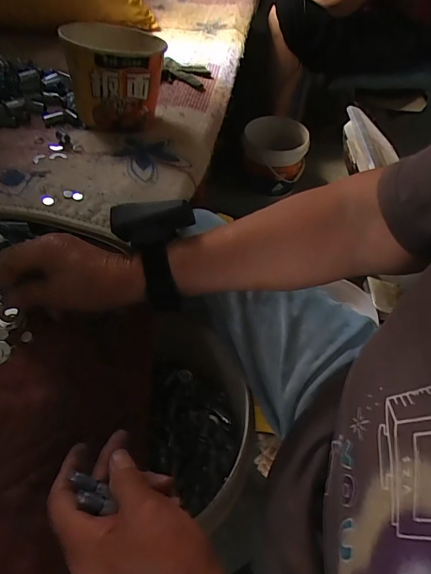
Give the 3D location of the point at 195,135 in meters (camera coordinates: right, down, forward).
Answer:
(-0.031, -0.227, 0.558)

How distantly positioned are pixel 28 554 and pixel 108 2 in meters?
0.953

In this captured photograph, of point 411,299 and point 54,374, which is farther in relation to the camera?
point 54,374

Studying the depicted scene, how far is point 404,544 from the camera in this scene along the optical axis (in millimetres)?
163

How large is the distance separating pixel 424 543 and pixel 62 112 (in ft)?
2.208

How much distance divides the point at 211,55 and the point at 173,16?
0.826ft

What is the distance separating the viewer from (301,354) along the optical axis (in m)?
0.404

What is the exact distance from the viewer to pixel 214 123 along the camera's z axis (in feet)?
2.025

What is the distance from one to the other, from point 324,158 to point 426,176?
44.64 inches

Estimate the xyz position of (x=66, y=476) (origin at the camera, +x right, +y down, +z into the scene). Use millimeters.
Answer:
(-100, 126, 248)

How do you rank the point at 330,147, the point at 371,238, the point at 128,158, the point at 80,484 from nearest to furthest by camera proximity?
1. the point at 80,484
2. the point at 371,238
3. the point at 128,158
4. the point at 330,147

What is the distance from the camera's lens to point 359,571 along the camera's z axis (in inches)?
6.95

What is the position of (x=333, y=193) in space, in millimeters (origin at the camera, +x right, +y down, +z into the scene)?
(96, -76, 303)

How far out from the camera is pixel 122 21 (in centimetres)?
83.2

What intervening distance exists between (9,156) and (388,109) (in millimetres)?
1215

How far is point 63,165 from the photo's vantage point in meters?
0.468

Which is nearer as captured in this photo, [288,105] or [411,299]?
[411,299]

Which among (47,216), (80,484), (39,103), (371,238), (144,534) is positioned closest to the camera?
(144,534)

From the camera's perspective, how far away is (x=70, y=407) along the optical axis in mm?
312

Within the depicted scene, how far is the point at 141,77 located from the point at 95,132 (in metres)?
0.107

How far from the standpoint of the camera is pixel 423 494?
0.165 metres

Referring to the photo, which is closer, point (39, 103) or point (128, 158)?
point (128, 158)

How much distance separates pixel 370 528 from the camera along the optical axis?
0.182m
